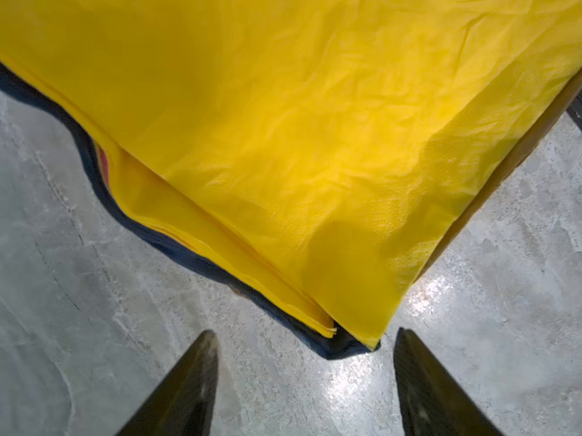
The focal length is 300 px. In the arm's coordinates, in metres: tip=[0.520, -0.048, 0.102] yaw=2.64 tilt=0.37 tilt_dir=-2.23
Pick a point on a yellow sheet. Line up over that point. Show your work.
Yellow sheet: pixel (304, 70)
Going straight down, the gripper lands at: (296, 283)
Error right in the image ≈ 0.004 m
Error up in the image ≈ 0.090 m
Image right, in the arm's axes = (cos(yaw), sin(yaw)) = (cos(2.64), sin(2.64)) = (-0.877, 0.481)
Image up, in the arm's axes = (-sin(yaw), cos(yaw)) = (-0.481, -0.877)
Move = error right * image right + error up * image up = 0.004 * (-0.877, 0.481) + 0.090 * (-0.481, -0.877) = (-0.047, -0.077) m
New position = tip + move = (0.520, -0.048) + (-0.047, -0.077) = (0.473, -0.125) m
Length of the move = sqrt((-0.047)^2 + (-0.077)^2) = 0.090 m
Lined up already (within 0.02 m)? 0.090 >= 0.02, so no
